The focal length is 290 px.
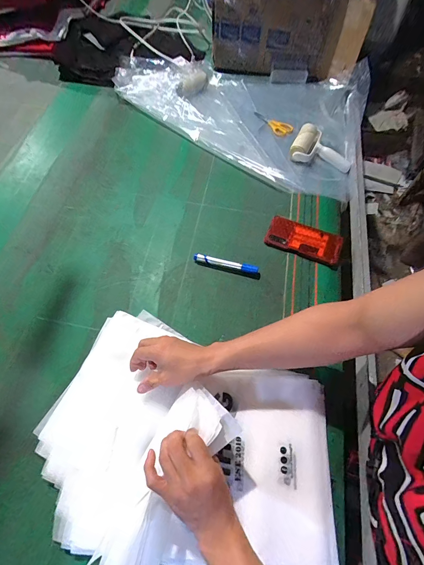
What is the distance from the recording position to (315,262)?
635 millimetres

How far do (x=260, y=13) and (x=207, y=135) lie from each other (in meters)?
0.366

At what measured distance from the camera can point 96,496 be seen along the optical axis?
439 millimetres

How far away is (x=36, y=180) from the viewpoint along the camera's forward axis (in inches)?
30.13

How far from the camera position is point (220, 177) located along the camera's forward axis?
2.478 ft

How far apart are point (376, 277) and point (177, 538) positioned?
1725 millimetres

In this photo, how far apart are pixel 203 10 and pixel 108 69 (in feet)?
1.405

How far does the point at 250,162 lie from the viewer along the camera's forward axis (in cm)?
76.1

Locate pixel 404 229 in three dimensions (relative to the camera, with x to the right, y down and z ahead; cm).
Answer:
(128.9, -35.7, 194.7)

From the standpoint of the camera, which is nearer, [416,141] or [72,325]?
[72,325]

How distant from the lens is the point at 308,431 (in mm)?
470

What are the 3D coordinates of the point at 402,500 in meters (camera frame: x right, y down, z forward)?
(0.202, 0.231, 0.302)

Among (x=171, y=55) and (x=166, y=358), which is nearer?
(x=166, y=358)

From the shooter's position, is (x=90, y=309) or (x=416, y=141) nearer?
(x=90, y=309)

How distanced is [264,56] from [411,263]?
138.9 cm

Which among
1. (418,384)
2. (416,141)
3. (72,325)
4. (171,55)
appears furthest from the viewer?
(416,141)

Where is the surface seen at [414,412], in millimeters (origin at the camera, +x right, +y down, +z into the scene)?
(214, 138, 304)

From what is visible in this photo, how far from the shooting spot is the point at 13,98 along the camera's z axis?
35.98 inches

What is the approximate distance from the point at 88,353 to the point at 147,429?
0.611 feet

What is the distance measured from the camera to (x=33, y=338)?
0.566 metres

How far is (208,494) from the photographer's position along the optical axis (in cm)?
33.9

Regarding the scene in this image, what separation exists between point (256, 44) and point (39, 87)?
684 millimetres

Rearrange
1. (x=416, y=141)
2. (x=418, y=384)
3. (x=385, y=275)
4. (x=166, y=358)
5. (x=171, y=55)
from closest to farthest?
(x=418, y=384), (x=166, y=358), (x=171, y=55), (x=385, y=275), (x=416, y=141)
